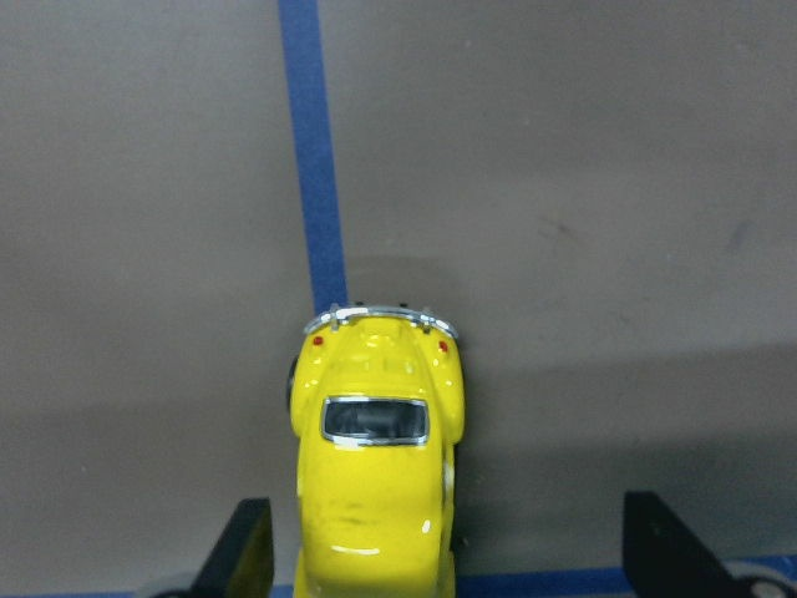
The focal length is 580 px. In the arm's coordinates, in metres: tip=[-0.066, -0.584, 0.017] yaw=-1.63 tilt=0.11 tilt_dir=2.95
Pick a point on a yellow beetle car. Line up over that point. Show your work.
Yellow beetle car: at (375, 380)
Spot straight below the gripper: (445, 511)
Gap right in the image ≈ -0.017 m
Gap up in the image ≈ 0.041 m
Image right, in the arm's axes = (cos(yaw), sin(yaw)) = (cos(-1.63), sin(-1.63)) = (-0.059, -0.998)
Image up, in the arm's axes = (-sin(yaw), cos(yaw)) = (0.998, -0.059)
Move = gap right × image right + gap up × image up = -0.017 × (-0.059, -0.998) + 0.041 × (0.998, -0.059) = (0.042, 0.015) m
Goal = tip + move = (-0.066, -0.584) + (0.042, 0.015) = (-0.024, -0.569) m
Length of the move = √(0.042² + 0.015²) = 0.045 m
Lined up to begin with (within 0.02 m)? 0.045 ≥ 0.02, so no
